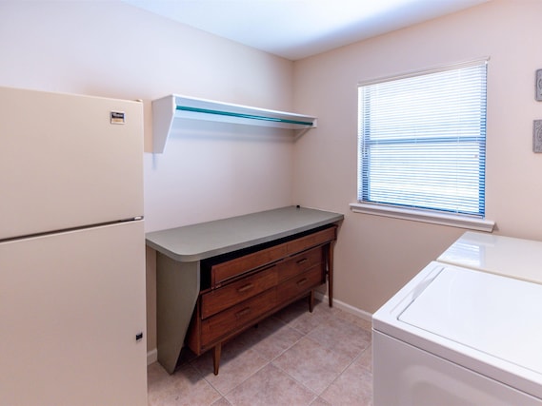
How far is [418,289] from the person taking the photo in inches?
47.4

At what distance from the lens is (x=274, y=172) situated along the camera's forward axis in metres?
2.97

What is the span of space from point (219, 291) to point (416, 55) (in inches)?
87.8

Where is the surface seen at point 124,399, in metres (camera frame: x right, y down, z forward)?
(-0.74, 1.00, 1.46)

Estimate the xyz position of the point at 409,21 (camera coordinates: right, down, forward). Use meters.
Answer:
(1.01, -1.33, 2.20)

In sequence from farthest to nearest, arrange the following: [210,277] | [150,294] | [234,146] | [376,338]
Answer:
[234,146] → [150,294] → [210,277] → [376,338]

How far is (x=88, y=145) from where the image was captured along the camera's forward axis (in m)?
1.26

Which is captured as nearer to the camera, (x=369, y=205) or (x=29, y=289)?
(x=29, y=289)

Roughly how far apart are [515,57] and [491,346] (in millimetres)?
1876

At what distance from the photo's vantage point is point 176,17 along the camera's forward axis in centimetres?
205

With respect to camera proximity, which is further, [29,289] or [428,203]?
[428,203]

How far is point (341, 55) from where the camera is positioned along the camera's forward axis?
8.79ft

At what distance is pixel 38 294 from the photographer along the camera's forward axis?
3.78 ft

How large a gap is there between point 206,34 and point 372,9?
1226 mm

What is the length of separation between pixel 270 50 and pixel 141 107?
176 cm

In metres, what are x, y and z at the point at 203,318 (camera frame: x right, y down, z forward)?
(-0.42, 0.70, 1.78)

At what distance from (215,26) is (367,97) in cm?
137

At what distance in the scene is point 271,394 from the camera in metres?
1.82

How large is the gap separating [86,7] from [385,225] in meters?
2.59

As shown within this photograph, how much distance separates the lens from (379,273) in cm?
260

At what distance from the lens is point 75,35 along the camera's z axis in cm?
165

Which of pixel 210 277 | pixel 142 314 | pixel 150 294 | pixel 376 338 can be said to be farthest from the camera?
pixel 150 294

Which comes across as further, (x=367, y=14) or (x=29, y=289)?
(x=367, y=14)
